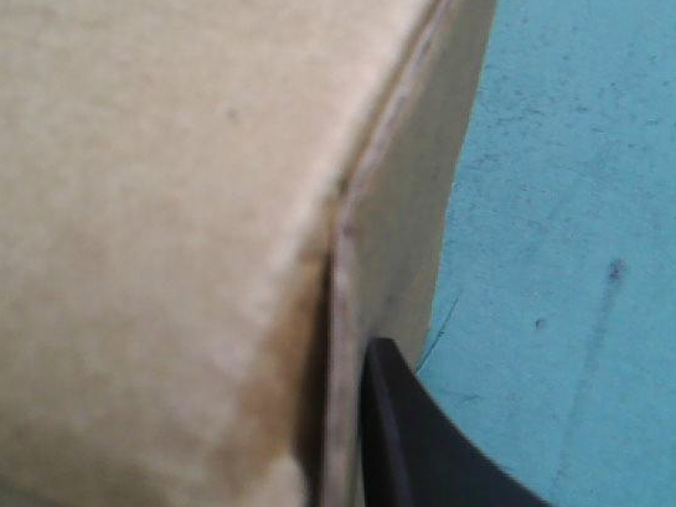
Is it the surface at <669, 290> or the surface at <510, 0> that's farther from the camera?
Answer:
The surface at <510, 0>.
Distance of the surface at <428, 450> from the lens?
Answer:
3.2 inches.
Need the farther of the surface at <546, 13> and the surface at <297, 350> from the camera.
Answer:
The surface at <546, 13>.
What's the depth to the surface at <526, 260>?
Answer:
9.8 inches.
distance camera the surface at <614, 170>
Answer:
10.3 inches.
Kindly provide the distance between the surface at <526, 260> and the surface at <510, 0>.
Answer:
5.4 inches.
